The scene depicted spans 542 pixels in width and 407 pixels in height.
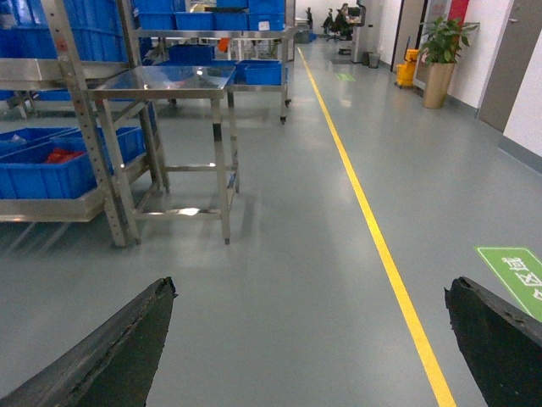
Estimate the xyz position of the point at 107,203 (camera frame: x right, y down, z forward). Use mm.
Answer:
(-789, -32, 1570)

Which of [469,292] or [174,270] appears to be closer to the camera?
[469,292]

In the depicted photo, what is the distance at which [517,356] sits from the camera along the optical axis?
0.249 feet

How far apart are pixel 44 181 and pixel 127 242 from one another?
1.663ft

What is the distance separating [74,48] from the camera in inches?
49.72

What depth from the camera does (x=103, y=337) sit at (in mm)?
73

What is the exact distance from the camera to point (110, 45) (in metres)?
1.713

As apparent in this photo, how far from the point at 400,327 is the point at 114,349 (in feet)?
4.593

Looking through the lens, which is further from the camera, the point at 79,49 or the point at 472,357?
the point at 79,49

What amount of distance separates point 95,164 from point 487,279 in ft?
5.960

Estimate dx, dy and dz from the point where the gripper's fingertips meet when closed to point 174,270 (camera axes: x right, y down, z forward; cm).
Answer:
(-49.5, 25.5, 149.4)

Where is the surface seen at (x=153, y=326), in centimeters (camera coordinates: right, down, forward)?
(-3.1, 2.9, 8.5)

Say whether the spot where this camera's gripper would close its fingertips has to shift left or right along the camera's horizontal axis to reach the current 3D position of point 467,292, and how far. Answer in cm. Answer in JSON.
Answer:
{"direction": "right", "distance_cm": 4.2}

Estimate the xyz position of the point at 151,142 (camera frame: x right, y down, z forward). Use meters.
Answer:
(-0.762, -0.410, 2.046)

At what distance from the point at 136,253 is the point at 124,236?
10.9 centimetres

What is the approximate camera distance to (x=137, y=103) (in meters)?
1.737

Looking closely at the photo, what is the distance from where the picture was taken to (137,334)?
0.077 meters

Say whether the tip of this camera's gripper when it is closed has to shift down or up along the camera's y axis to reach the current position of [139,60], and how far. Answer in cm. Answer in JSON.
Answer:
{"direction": "up", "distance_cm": 87.8}

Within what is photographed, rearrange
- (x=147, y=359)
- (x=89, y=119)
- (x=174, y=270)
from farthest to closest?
(x=174, y=270) → (x=89, y=119) → (x=147, y=359)

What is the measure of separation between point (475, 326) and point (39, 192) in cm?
169.7

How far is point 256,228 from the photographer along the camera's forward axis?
1901 mm

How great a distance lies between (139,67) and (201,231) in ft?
3.116

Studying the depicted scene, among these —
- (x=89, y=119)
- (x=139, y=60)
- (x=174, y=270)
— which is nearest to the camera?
(x=89, y=119)

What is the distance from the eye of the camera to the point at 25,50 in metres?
1.568

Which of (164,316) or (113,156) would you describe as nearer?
(164,316)

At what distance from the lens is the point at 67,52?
48.90 inches

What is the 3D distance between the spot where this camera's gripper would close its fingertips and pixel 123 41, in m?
2.131
